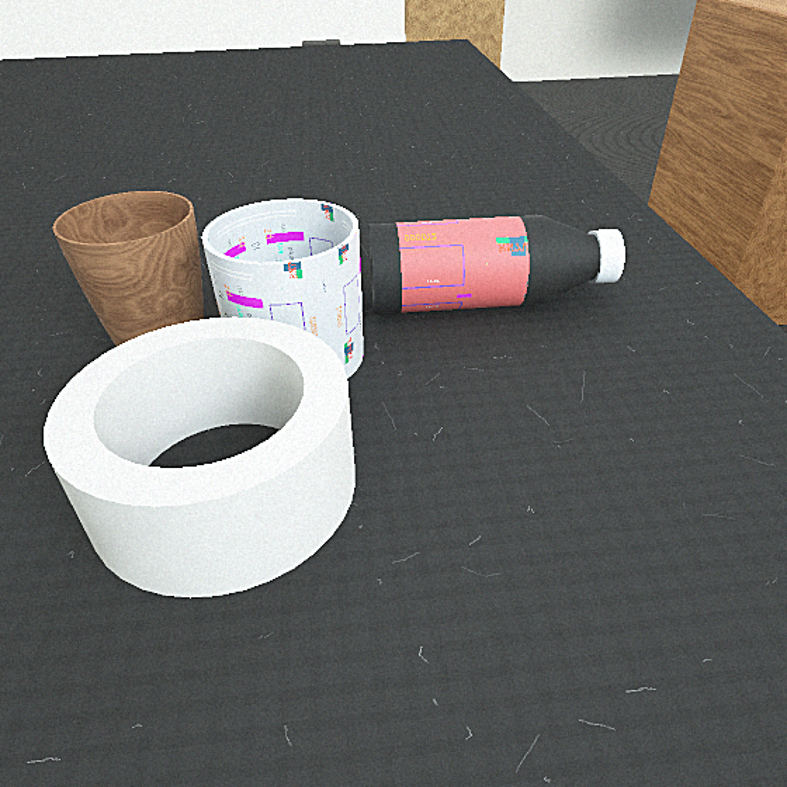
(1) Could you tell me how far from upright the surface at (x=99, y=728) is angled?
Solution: approx. 90 deg
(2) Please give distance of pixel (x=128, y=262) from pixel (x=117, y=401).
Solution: approx. 74 mm
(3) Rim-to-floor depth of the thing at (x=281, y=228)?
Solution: approx. 68 mm
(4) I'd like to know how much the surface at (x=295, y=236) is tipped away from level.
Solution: approx. 89 deg
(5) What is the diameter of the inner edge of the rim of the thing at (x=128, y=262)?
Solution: approx. 61 mm
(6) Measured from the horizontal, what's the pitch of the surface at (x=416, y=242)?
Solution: approx. 30 deg
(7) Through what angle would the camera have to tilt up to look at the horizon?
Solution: approx. 39 deg
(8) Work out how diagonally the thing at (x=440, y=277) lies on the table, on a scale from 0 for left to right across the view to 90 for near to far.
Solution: approx. 5 deg
